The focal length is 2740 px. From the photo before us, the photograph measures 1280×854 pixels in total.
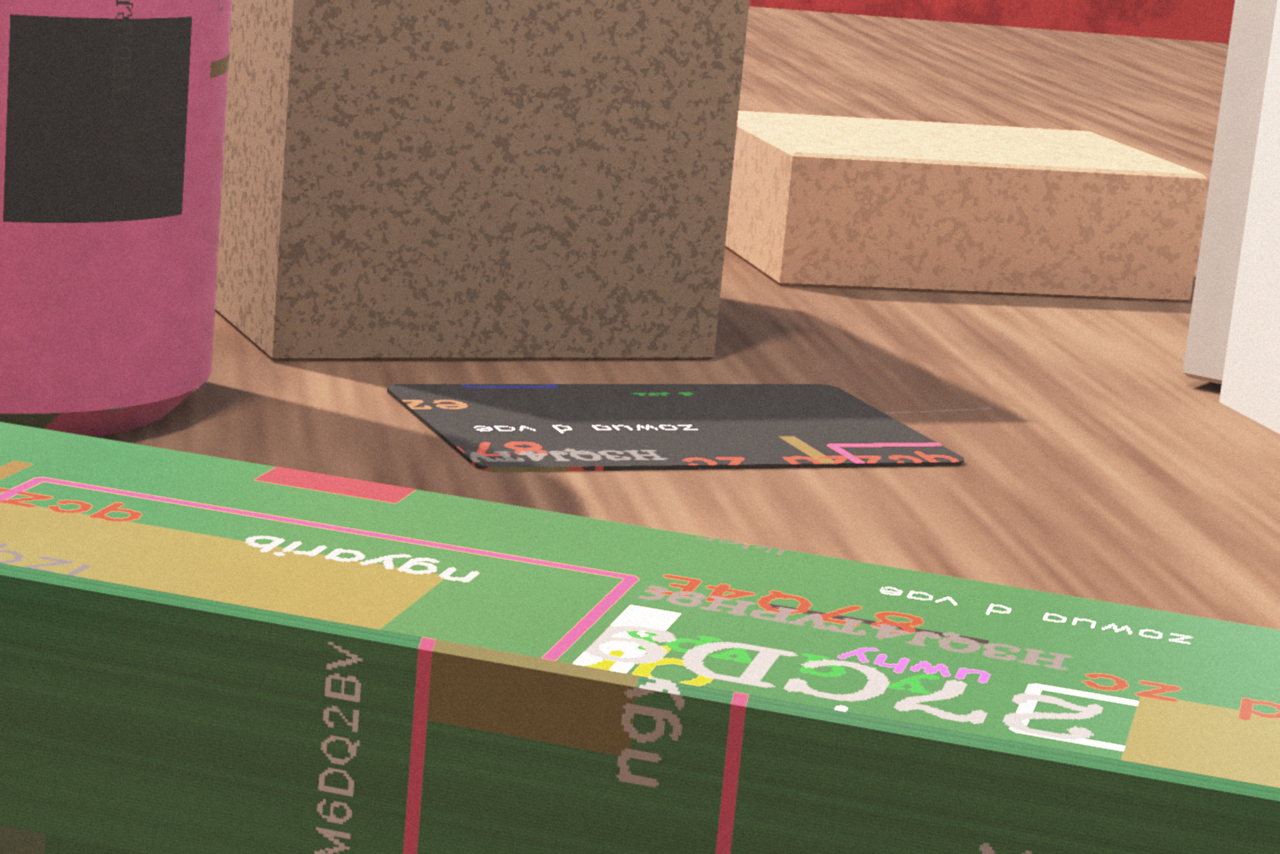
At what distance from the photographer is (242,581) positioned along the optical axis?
0.245 meters

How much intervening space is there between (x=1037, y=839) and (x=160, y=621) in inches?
3.07

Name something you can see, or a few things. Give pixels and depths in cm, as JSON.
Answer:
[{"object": "card", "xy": [665, 427], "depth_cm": 45.9}]

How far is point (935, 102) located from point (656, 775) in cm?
76.3

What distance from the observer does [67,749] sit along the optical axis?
0.803 ft

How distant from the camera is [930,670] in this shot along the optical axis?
23.8 centimetres

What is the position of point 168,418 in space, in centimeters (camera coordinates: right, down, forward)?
(-7.5, -0.1, 43.8)

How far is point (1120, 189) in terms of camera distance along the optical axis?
612 mm

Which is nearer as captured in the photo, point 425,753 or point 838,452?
point 425,753

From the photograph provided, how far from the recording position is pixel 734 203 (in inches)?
24.90

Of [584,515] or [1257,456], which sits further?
[1257,456]

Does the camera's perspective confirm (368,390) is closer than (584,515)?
No

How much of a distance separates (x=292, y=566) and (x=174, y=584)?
0.50 inches

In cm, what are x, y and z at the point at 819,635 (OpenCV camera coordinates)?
(1.6, 1.9, 24.5)

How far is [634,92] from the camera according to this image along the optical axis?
49.7 centimetres

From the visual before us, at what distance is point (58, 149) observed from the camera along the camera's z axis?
0.401m

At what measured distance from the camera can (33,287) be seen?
40.5cm

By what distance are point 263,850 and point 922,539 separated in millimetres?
184
